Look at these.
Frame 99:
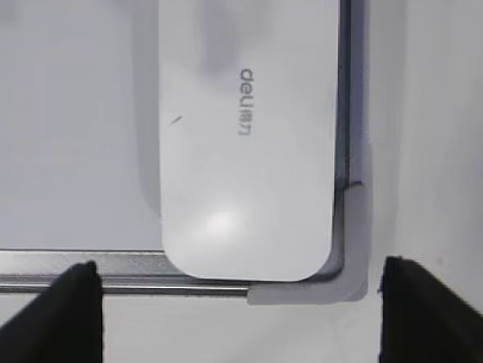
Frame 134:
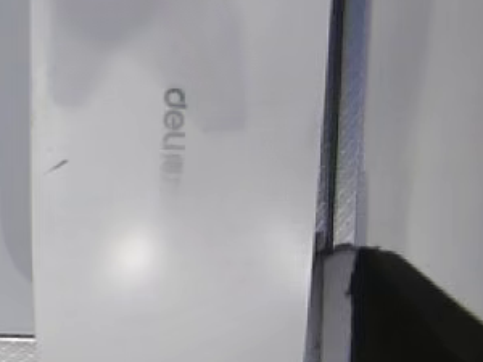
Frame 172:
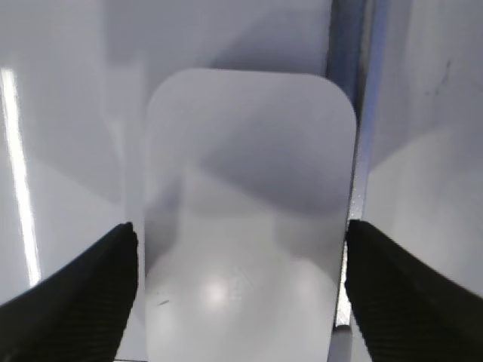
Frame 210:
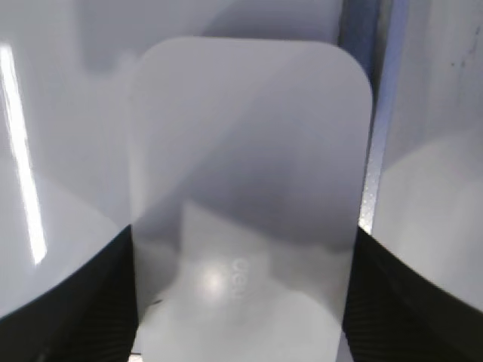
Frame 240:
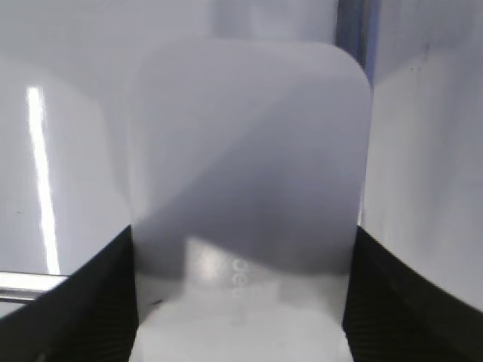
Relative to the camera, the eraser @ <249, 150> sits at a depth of 0.094 m.
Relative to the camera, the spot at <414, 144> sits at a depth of 0.182 m.
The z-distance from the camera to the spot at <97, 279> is 0.083 m.
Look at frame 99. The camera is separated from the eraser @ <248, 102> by 0.199 m.
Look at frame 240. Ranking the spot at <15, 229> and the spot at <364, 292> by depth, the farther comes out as the spot at <15, 229>.
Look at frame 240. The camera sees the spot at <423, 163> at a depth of 0.184 m.
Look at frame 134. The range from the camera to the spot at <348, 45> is 0.192 m.
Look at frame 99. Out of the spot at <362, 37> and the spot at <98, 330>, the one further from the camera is the spot at <362, 37>.
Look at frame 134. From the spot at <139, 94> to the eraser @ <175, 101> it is 0.008 m.
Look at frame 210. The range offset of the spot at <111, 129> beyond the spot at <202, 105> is 0.038 m.
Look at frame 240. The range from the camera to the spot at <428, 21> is 0.168 m.
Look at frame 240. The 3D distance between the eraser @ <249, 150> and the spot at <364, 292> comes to 0.046 m.
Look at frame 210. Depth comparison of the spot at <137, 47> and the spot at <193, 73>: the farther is the spot at <137, 47>.
